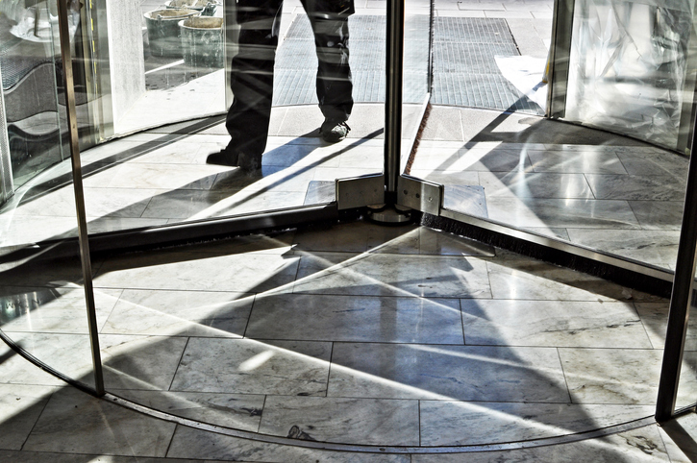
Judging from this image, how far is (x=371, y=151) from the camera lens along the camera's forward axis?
129 inches

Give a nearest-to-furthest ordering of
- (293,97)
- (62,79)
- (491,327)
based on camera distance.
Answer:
(62,79) < (491,327) < (293,97)

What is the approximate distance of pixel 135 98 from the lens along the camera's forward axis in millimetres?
2725

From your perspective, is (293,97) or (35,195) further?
(293,97)

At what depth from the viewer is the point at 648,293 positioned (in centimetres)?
278

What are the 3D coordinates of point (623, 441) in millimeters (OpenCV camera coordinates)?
(707, 540, 2057)

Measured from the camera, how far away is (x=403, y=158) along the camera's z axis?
3303 millimetres

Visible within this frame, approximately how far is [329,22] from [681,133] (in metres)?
1.31

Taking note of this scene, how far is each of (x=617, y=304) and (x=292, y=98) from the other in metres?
1.40

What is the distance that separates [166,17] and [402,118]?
3.27ft

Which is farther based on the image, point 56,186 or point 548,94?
point 548,94

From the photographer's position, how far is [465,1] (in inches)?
119

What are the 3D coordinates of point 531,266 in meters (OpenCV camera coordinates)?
(0.68, 0.13, 2.99)

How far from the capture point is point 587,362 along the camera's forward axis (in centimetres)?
240

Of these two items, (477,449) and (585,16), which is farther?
(585,16)

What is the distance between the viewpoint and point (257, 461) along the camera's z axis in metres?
1.98

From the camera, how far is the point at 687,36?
2.39m

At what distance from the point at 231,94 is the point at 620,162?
1.42m

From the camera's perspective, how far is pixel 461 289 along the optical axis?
282 cm

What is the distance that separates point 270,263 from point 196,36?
0.87 m

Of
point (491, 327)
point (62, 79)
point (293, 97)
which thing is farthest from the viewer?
point (293, 97)

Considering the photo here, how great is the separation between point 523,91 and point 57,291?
1742mm

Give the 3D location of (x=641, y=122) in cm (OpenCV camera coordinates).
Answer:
(97, -36, 265)
